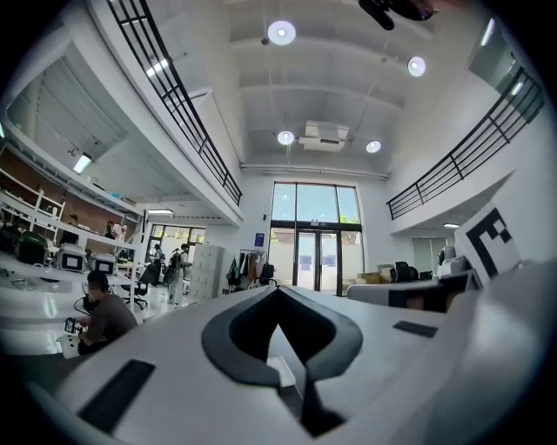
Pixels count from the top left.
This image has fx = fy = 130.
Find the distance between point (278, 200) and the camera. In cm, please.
515.2 cm
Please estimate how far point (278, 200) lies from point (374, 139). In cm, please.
472.8 cm
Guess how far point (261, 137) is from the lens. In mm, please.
4752 mm
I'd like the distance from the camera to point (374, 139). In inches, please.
160.8 in
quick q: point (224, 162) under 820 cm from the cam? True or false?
True
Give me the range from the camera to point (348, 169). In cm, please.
479.0 cm
